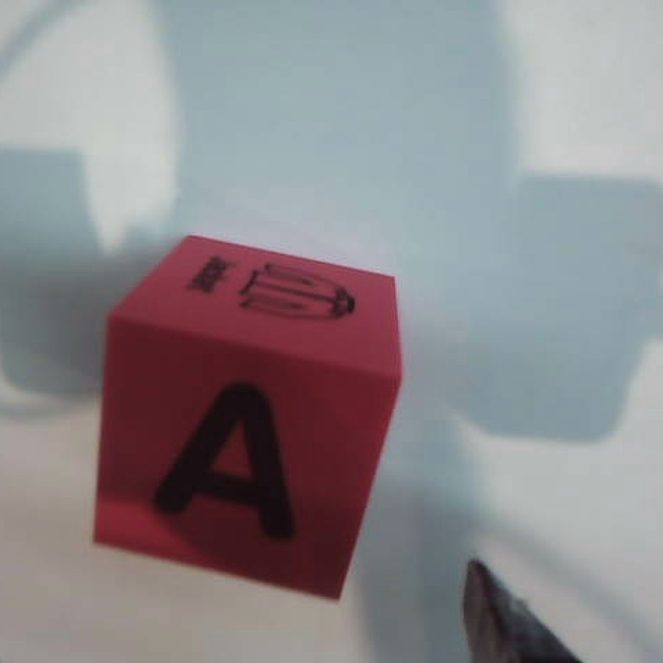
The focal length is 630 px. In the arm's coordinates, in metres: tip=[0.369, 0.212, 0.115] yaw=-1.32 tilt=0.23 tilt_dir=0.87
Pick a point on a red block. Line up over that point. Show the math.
Red block: pixel (252, 372)
Going straight down, the gripper lands at: (248, 485)
Offset right in the picture ~ 0.001 m
Offset up in the picture ~ 0.024 m
Picture right, in the arm's axes = (cos(yaw), sin(yaw)) = (cos(-1.32), sin(-1.32)) = (0.248, -0.969)
Picture up, in the arm's axes = (-sin(yaw), cos(yaw)) = (0.969, 0.248)
Move = offset right * picture right + offset up * picture up = 0.001 * (0.248, -0.969) + 0.024 * (0.969, 0.248) = (0.024, 0.005) m
Target = tip + move = (0.369, 0.212) + (0.024, 0.005) = (0.393, 0.217) m
Length of the move = sqrt(0.024**2 + 0.005**2) = 0.025 m
Lined up before moving (within 0.02 m)? 0.025 >= 0.02, so no
